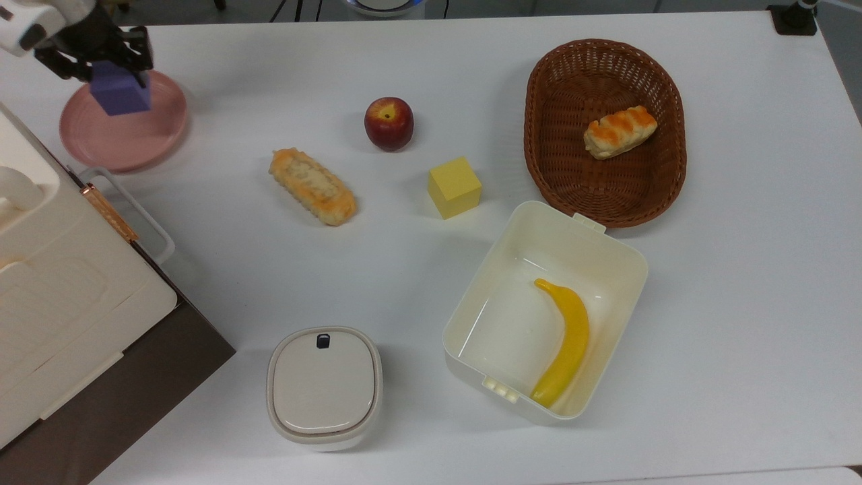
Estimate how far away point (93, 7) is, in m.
0.708
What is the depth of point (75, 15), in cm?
68.0
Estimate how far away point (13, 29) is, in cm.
64.6
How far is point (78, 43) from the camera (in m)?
0.722
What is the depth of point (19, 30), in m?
0.647
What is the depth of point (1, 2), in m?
0.648
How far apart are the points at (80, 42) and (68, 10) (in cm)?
5.8
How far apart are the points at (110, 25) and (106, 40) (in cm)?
2.1
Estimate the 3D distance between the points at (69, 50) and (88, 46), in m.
0.023
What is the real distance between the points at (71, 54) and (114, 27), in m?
0.070
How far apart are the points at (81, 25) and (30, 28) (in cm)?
6.0
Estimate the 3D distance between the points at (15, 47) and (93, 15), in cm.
9.7
